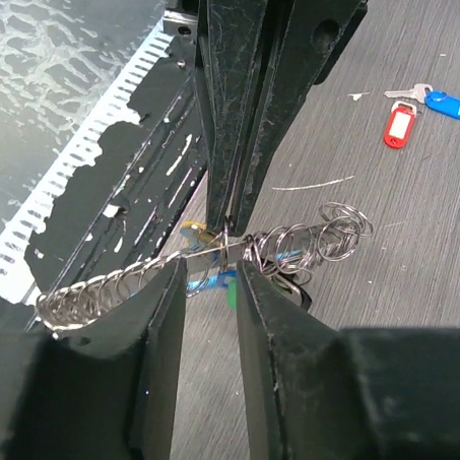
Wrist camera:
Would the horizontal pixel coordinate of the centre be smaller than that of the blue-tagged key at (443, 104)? yes
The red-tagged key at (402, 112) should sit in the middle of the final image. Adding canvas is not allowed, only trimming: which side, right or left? left
